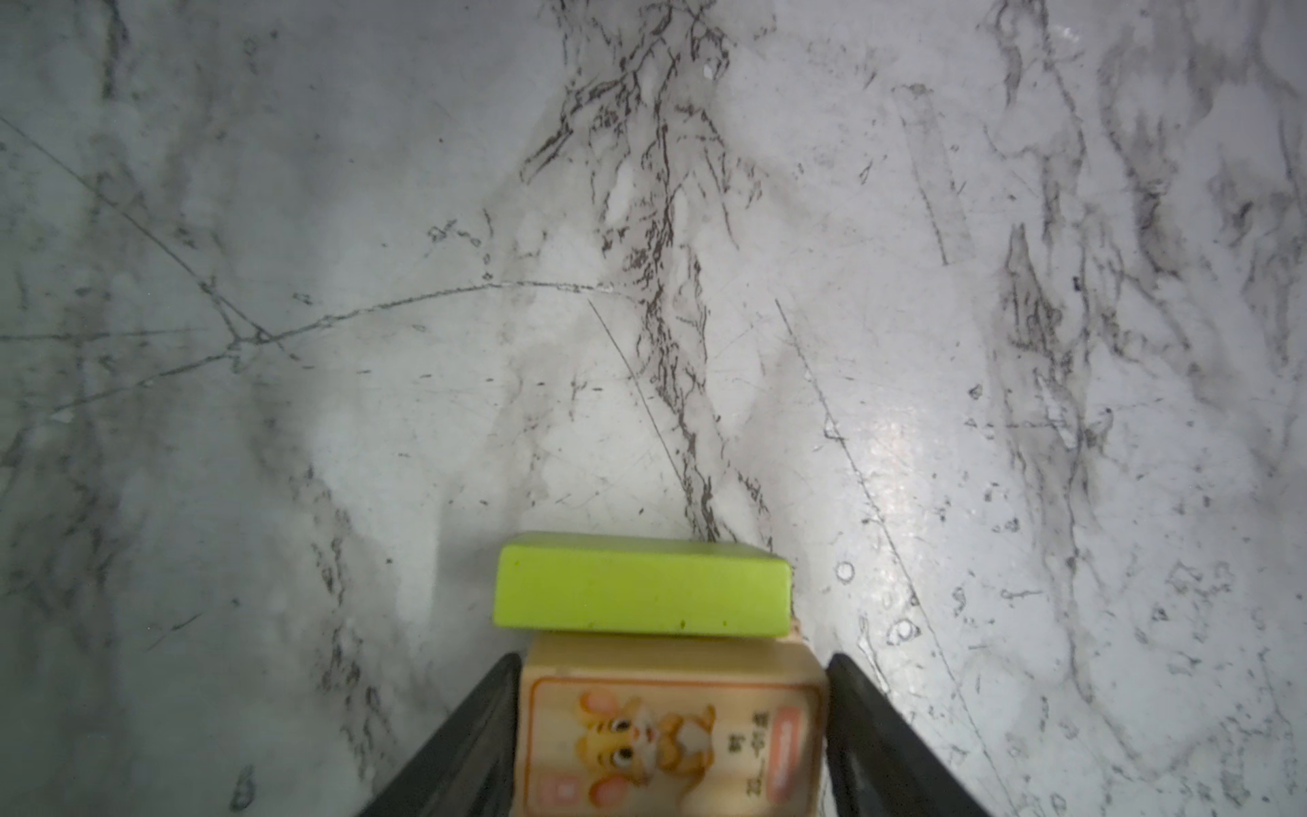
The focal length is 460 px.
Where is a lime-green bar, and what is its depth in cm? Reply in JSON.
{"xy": [640, 587], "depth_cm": 9.2}
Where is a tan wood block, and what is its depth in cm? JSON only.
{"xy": [672, 722], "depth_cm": 8.2}
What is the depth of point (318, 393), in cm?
11.7
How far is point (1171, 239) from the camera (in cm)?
15.4
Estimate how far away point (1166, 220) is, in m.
0.155
